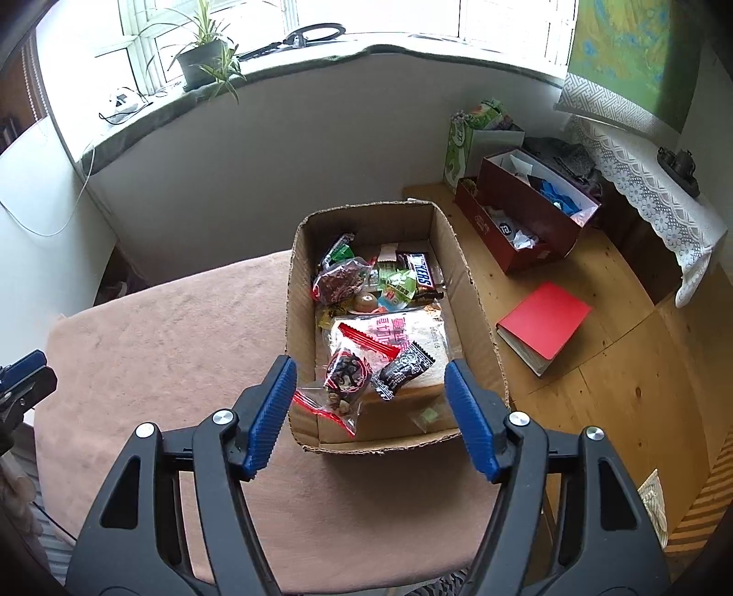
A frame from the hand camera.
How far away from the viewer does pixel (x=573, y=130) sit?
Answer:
27.6 in
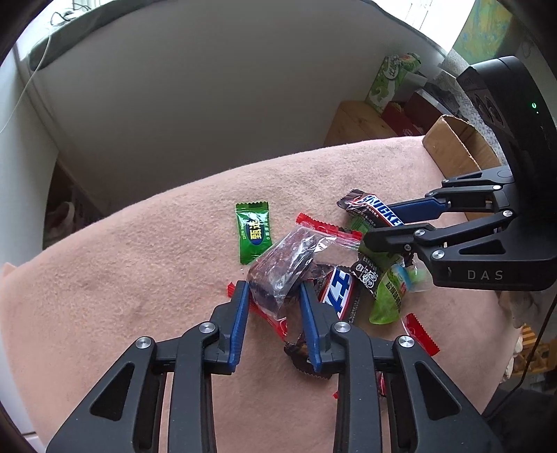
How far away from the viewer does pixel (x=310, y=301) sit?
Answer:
3.9 in
